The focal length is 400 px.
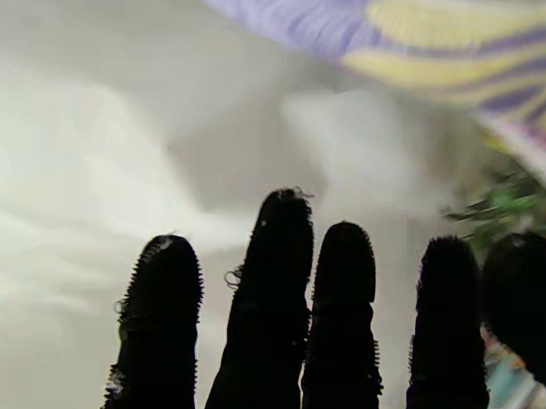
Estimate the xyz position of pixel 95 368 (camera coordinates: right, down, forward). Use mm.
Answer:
(-294, 277, 694)

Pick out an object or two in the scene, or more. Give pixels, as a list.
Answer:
- pillowcase [521, 43]

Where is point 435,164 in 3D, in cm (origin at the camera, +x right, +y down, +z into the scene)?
(35.8, -8.8, 84.2)

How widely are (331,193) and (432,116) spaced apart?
0.266m

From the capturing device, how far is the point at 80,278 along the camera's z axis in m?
0.641

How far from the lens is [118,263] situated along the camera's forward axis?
0.656 meters

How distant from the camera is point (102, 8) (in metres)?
0.481

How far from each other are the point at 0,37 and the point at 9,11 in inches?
1.07

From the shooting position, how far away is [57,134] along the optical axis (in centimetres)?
51.2

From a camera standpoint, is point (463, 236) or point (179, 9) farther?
point (463, 236)

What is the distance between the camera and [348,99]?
0.716 m

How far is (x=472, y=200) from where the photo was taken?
0.897 meters

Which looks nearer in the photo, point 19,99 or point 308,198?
point 19,99

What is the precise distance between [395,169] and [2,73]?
64.5 centimetres

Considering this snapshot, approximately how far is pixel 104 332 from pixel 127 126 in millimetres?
357

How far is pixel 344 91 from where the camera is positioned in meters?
0.706

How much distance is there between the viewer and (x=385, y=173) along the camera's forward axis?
0.810 metres

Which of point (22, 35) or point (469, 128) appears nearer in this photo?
point (22, 35)
